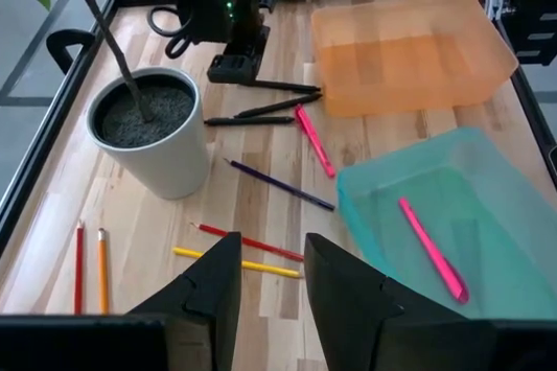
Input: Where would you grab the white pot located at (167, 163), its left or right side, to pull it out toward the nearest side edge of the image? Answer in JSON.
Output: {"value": "left"}
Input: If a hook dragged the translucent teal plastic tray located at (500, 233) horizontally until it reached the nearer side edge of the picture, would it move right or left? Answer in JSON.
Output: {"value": "right"}
